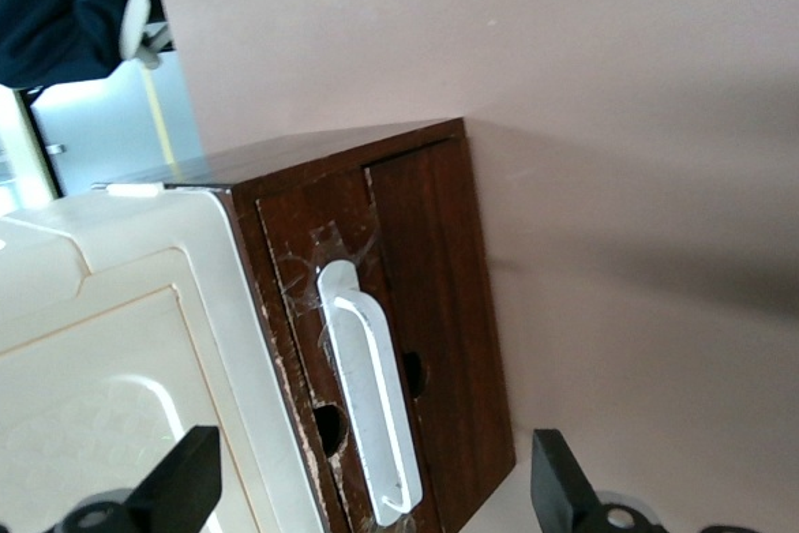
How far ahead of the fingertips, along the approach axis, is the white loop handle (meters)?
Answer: approx. 0.185m
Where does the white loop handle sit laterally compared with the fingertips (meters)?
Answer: left by 0.017m
